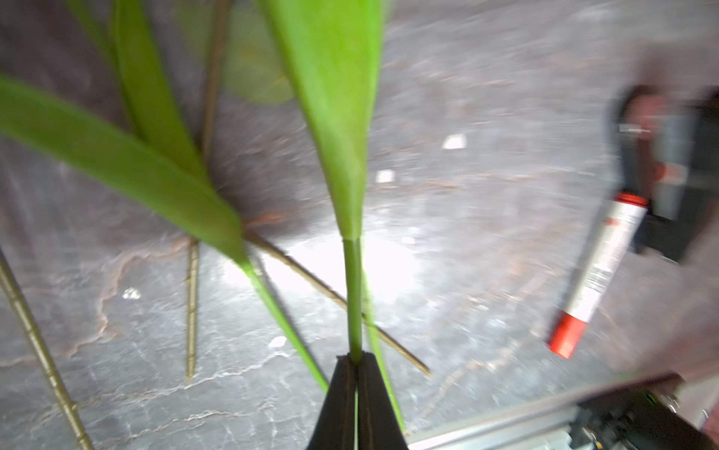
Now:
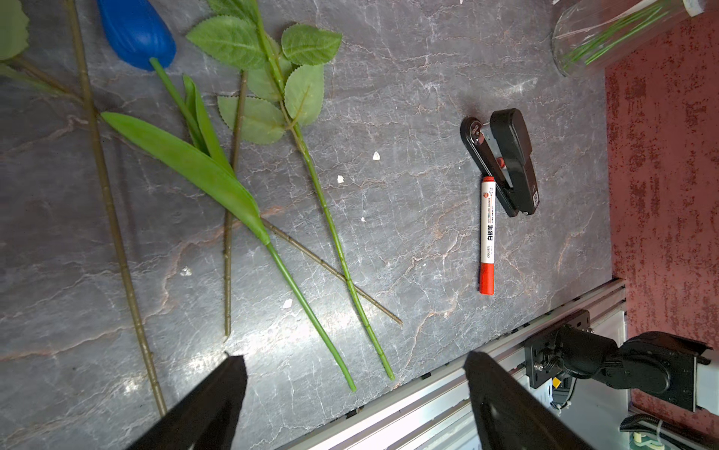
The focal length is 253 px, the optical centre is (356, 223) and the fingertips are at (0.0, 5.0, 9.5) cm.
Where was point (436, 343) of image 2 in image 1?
[468, 396]
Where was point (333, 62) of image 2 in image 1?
out of view
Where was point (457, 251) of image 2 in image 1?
[535, 293]
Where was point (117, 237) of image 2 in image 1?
[16, 240]
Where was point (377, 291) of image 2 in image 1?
[406, 334]
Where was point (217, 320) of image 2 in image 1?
[178, 354]
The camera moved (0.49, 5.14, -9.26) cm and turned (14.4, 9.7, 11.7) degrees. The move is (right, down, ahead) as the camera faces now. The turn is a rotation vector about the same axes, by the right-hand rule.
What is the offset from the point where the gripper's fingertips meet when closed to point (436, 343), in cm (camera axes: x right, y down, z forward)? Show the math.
Match in image 1: (468, 396)
Lens distortion: small
Corrected for the turn = (468, 396) rotated by (-14.4, -9.7, -11.7) degrees = (482, 461)
Shift in y = 461 − 343 = 118 px
Pixels from centre = 461 − 223 = 238 px
Depth = (focal length × move down − pixels from centre × move ahead) ÷ shift = (253 × 5.14 − 238 × (-9.26)) ÷ 118 = (1300.42 − (-2203.88)) ÷ 118 = 3504.3 ÷ 118 = 29.7 cm
Right of the camera ≈ 9.5 cm
Down from the camera ≈ 13.2 cm
Offset = (right, down, depth) − fingertips = (9.5, 13.2, 29.7) − (0.0, 5.0, 9.5) = (9.5, 8.2, 20.2) cm
If I closed now, would that point be between the fingertips? no
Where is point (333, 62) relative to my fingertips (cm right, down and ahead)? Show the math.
Match in image 1: out of view, so can't triangulate
Depth ≈ 24.0 cm
Right of the camera ≈ -2.2 cm
Down from the camera ≈ -14.3 cm
Offset = (right, down, depth) − fingertips = (-2.2, -14.3, 24.0) − (0.0, 5.0, 9.5) = (-2.2, -19.3, 14.5) cm
If I closed now, would that point be between the fingertips? no
